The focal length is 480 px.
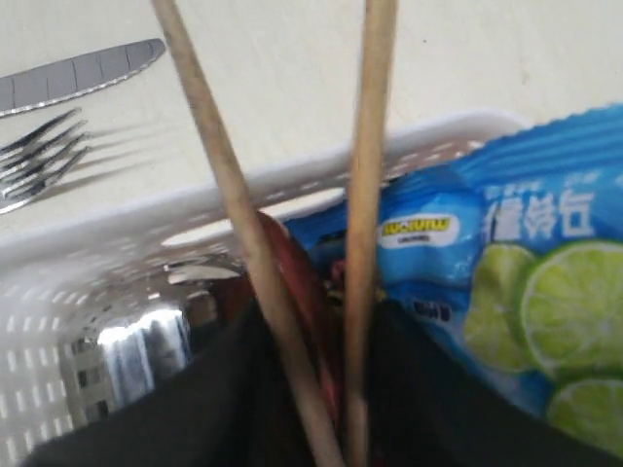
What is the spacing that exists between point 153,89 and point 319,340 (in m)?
0.142

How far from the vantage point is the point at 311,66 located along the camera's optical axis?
0.691 ft

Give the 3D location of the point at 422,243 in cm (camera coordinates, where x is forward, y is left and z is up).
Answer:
(9.8, -2.3, -0.6)

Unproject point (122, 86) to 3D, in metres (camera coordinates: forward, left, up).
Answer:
(0.199, 0.078, 0.053)

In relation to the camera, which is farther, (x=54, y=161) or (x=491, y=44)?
(x=491, y=44)

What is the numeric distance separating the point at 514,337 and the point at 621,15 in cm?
22.1

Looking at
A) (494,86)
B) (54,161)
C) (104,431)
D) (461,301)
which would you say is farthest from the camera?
(494,86)

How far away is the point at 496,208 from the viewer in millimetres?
86

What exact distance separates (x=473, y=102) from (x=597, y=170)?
15.2cm

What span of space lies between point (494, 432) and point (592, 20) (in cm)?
23.4

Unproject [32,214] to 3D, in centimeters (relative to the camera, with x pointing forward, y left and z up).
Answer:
(18.6, 10.7, 0.0)

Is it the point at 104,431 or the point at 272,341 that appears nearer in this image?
the point at 104,431

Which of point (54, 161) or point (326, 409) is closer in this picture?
point (326, 409)

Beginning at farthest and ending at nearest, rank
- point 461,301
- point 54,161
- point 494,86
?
point 494,86
point 54,161
point 461,301

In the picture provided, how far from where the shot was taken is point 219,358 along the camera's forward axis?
8.5 cm

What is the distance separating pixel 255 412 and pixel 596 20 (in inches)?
9.48

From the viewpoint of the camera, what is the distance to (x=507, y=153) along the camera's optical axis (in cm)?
8.7

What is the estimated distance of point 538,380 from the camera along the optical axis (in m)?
0.085

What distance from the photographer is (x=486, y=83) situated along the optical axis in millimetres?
219

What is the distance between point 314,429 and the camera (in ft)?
0.324

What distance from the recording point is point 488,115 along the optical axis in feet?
0.708

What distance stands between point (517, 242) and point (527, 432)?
0.031 metres

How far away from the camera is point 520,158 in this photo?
0.279 feet
